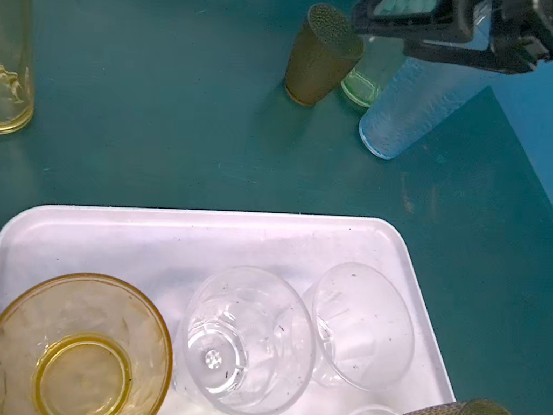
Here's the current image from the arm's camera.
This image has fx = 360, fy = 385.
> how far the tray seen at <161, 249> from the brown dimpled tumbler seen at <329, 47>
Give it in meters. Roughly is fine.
0.26 m
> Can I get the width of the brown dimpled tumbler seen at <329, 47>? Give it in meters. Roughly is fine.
0.07 m
